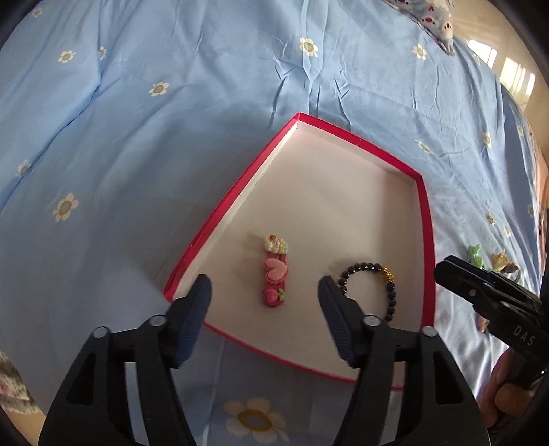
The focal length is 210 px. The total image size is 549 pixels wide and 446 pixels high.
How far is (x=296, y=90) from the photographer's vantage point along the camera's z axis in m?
0.358

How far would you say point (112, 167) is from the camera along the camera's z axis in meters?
0.226

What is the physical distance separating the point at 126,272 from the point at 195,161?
0.152 metres

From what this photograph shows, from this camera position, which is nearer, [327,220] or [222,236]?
[222,236]

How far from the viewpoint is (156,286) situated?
0.466ft

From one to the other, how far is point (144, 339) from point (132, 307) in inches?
3.58

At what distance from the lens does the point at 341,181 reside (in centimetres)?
24.0

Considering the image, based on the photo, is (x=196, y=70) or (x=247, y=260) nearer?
(x=247, y=260)

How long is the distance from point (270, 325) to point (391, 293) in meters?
0.115

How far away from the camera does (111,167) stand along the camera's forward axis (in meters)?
0.226

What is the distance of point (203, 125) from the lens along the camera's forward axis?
0.292 metres

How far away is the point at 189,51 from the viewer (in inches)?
12.69

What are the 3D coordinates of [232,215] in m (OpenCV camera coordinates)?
(-0.028, -0.009, 0.184)

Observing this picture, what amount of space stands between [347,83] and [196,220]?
419 millimetres

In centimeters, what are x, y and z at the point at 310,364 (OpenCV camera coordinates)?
(3.3, 10.1, 12.7)

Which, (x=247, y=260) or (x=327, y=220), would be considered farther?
(x=327, y=220)

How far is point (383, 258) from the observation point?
18.7cm

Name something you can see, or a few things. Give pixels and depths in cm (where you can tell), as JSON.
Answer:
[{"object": "bead bracelet", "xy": [372, 284]}, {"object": "floral-patterned pillow", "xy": [436, 20]}, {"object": "red tray", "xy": [357, 141], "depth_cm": 26.6}, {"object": "light blue bedsheet", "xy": [171, 144], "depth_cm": 25.7}, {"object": "pink hair clip", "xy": [274, 272], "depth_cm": 15.3}]
